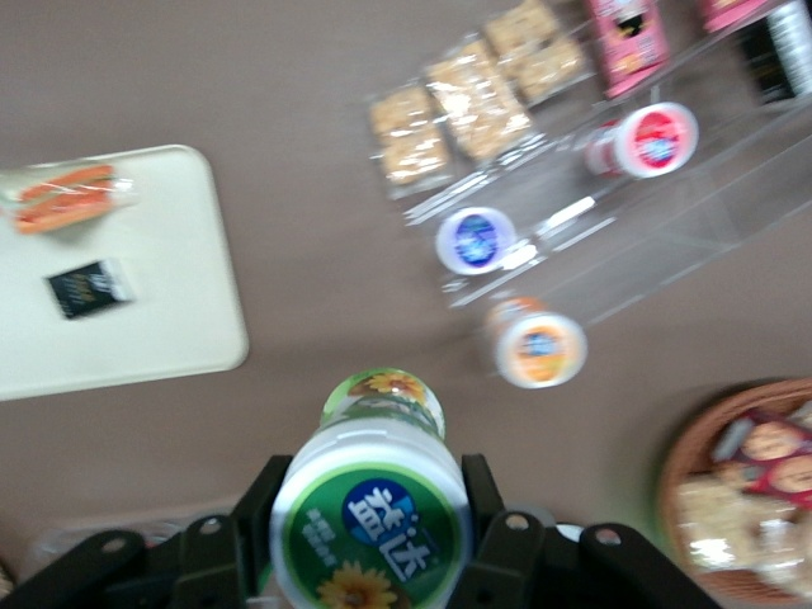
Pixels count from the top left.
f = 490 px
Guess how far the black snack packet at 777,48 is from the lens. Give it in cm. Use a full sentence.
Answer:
The distance between the lens and the black snack packet at 777,48 is 39.9 centimetres.
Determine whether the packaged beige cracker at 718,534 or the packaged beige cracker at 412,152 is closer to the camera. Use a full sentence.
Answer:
When the packaged beige cracker at 718,534 and the packaged beige cracker at 412,152 are compared by distance to the camera, the closer is the packaged beige cracker at 412,152.
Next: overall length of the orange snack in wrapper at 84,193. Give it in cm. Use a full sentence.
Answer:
Taking its longest dimension, the orange snack in wrapper at 84,193 measures about 10.3 centimetres.
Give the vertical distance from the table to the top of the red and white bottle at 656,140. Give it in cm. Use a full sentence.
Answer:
The top of the red and white bottle at 656,140 is 17.0 centimetres above the table.
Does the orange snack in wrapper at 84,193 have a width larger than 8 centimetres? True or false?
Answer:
false
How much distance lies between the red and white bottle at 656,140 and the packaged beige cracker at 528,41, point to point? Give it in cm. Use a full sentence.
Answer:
Taking depth into account, the red and white bottle at 656,140 and the packaged beige cracker at 528,41 are 19.0 centimetres apart.
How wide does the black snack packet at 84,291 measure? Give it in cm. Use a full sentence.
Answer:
The real width of the black snack packet at 84,291 is roughly 4.8 centimetres.
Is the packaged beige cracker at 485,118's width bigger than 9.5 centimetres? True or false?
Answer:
false
